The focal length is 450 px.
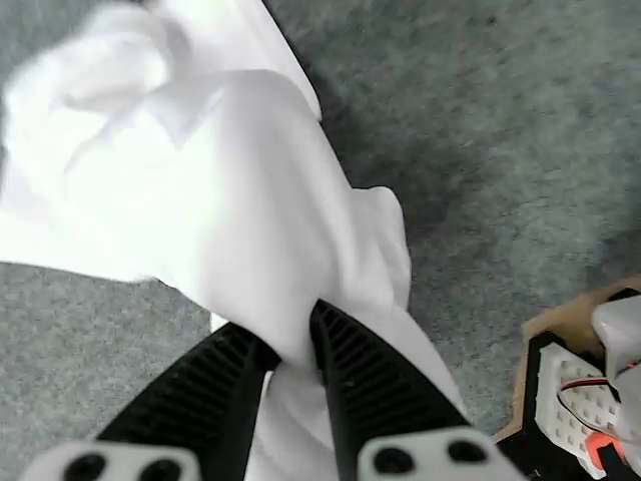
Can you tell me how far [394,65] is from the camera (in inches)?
10.09

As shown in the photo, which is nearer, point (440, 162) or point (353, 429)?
point (353, 429)

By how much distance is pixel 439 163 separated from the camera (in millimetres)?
263

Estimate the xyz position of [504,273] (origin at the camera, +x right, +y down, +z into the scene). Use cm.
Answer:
(11.6, 2.3, 27.2)

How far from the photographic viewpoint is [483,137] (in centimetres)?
26.1

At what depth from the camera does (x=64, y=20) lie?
0.840ft

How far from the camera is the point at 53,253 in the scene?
0.263 meters

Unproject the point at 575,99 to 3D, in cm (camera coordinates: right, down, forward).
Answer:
(15.0, -7.6, 25.7)

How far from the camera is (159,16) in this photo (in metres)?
0.251

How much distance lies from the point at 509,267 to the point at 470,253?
0.025 metres

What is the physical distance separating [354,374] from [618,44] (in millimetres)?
261

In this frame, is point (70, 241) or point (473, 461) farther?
point (70, 241)

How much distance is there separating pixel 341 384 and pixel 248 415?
0.022 m

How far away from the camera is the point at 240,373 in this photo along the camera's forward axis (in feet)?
0.329

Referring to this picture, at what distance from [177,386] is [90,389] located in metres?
0.229

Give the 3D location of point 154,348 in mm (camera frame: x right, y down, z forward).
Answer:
(-95, 69, 281)

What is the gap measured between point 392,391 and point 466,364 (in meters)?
0.207

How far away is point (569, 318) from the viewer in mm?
275

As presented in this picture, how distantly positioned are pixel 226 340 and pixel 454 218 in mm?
192

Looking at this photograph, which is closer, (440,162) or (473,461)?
(473,461)

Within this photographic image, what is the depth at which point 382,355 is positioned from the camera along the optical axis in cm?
10.4
